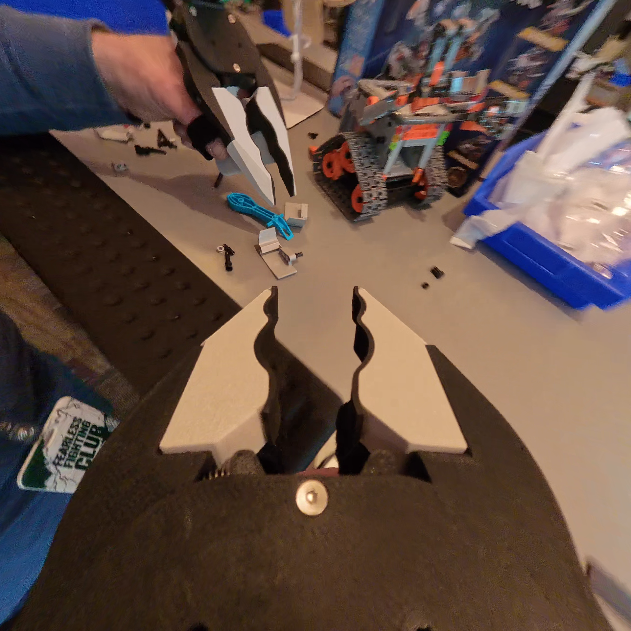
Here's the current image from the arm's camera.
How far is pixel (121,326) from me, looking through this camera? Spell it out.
Twenty-one centimetres.
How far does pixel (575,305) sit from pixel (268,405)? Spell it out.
Forty-three centimetres.
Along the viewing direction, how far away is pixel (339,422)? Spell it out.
Twenty-one centimetres.
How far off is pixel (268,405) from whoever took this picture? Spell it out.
Seven centimetres.
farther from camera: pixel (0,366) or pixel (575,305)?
Pixel (575,305).
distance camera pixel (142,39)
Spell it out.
Twenty-three centimetres.
